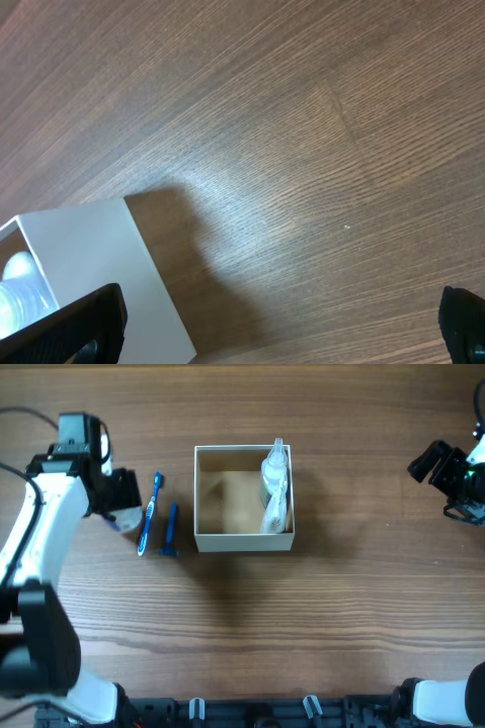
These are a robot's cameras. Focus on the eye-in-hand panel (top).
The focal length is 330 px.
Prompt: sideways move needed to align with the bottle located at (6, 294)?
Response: Left: 213 mm

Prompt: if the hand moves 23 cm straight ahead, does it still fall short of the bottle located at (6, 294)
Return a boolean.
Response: False

